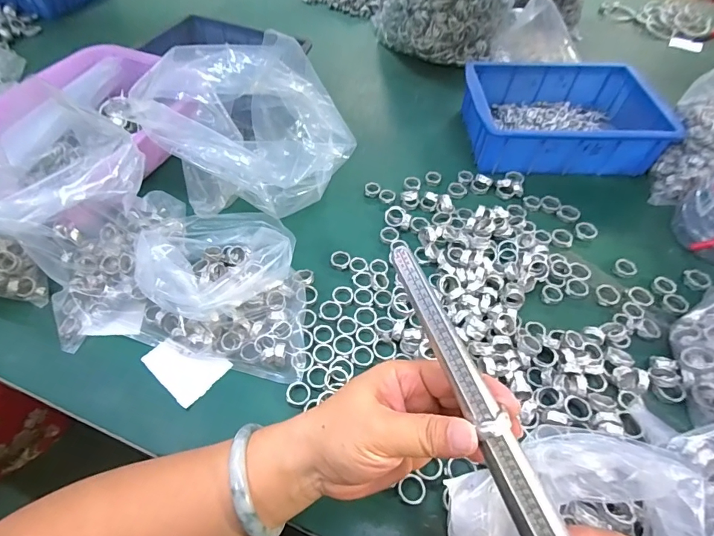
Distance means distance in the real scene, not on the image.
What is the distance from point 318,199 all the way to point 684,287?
0.415 metres

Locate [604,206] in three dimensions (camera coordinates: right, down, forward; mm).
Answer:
(312, -78, 558)

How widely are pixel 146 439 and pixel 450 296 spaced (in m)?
0.315

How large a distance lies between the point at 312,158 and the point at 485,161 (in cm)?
25.3

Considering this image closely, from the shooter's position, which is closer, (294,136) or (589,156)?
(294,136)

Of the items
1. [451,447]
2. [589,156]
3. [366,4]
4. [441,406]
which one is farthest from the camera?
[366,4]

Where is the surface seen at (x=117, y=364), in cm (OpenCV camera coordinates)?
(-23.0, 9.3, 37.6)

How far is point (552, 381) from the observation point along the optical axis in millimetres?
386

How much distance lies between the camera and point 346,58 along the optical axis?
75.4 centimetres

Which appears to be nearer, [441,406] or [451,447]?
[451,447]

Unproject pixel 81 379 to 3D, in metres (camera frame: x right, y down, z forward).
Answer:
(-0.259, 0.104, 0.365)

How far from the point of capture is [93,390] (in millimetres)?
358

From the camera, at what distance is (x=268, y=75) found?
46.5 cm

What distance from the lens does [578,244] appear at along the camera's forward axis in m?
0.515

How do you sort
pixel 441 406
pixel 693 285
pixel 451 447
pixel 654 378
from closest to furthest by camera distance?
1. pixel 451 447
2. pixel 441 406
3. pixel 654 378
4. pixel 693 285

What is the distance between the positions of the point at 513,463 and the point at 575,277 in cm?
30.8

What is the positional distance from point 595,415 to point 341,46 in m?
0.717

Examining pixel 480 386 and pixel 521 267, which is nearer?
pixel 480 386

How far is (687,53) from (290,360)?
0.915 m

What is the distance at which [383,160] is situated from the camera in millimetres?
598

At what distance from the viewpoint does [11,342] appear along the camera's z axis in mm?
383

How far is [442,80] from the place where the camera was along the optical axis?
71.6cm

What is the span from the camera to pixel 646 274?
0.495m
